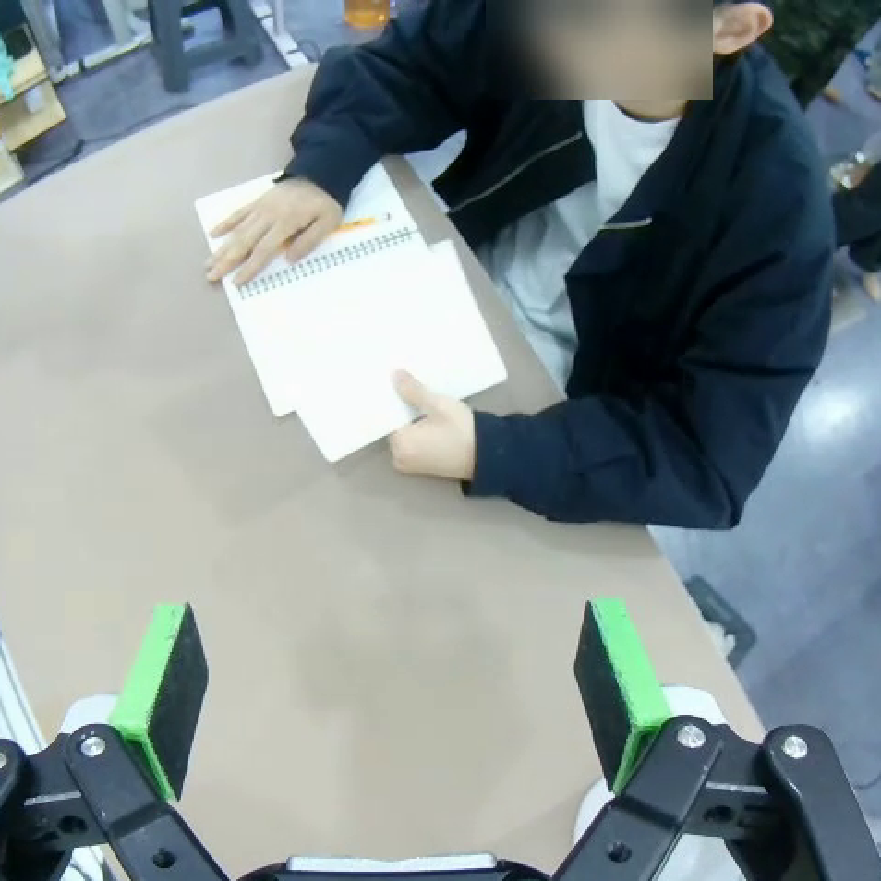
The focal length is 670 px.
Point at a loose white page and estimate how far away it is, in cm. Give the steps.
Position in the image: (385, 361)
Opposite edges: (304, 382), (474, 301)
Size in the image = √((474 - 304)² + (382 - 301)²) = 188 px
True size ≈ 18.8 cm
Depth = focal length × true size / size in the image = 670 × 18.8 / 188 = 67.0 cm
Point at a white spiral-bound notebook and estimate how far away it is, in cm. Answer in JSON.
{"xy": [322, 298], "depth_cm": 65.2}
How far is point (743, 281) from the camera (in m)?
0.520
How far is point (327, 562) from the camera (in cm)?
58.0
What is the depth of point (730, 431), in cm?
54.2
